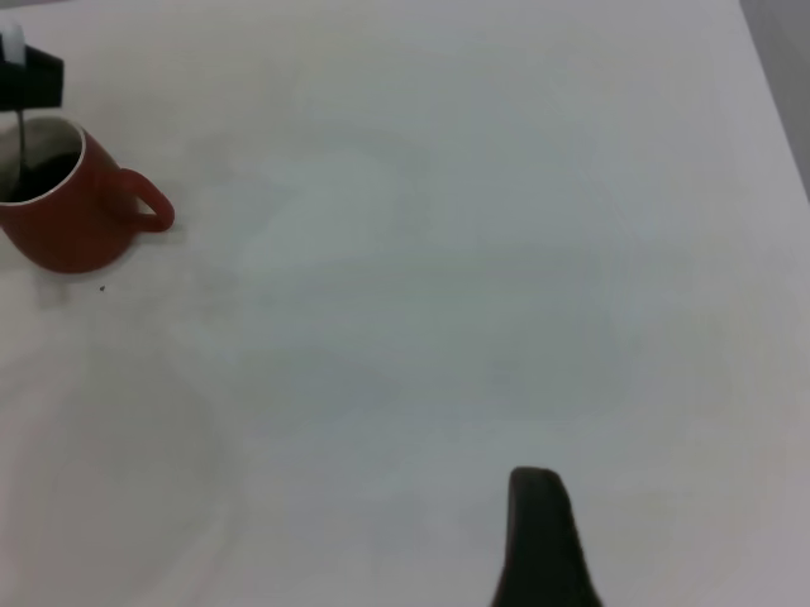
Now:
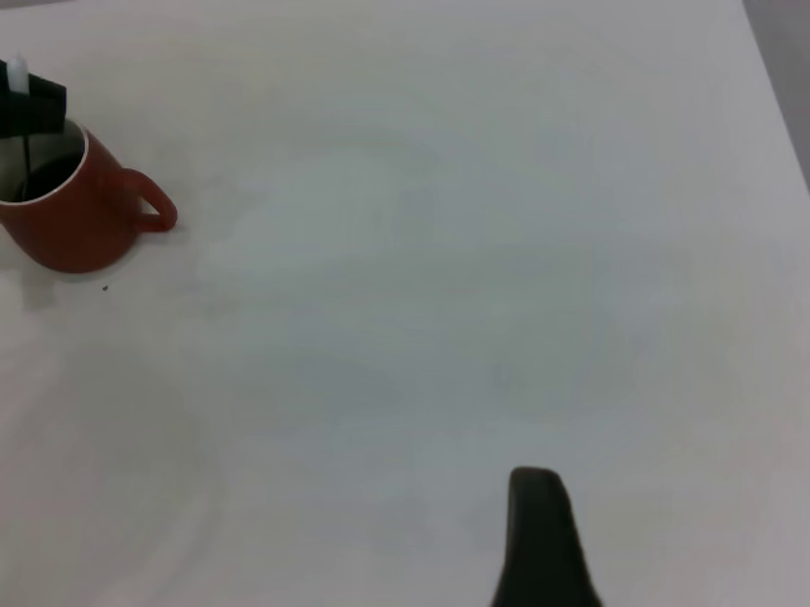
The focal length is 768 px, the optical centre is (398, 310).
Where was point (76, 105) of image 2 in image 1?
[74, 103]
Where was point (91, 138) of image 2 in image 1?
[88, 137]
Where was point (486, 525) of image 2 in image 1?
[486, 525]
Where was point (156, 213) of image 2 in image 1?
[152, 212]
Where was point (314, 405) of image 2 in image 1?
[313, 405]
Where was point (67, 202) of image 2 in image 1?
[64, 203]
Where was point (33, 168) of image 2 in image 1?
[29, 168]
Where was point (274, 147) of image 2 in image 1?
[271, 146]
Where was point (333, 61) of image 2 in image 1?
[331, 60]
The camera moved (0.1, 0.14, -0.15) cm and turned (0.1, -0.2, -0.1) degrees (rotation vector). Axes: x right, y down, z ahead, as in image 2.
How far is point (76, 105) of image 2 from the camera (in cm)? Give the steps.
Same point in image 1: (74, 103)
Lens distortion: small
Without the rotation = (74, 103) rotated by (-0.1, 0.2, 0.1) degrees = (78, 104)
Disparity in x = 78 - 76 = 2 px, too small to triangulate
Depth ≈ 68.6 cm
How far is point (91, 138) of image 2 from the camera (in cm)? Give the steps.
Same point in image 1: (88, 137)
Lens distortion: small
Without the rotation = (88, 137) rotated by (-0.1, 0.2, 0.1) degrees = (92, 138)
Disparity in x = 92 - 91 = 1 px, too small to triangulate
Depth ≈ 56.1 cm
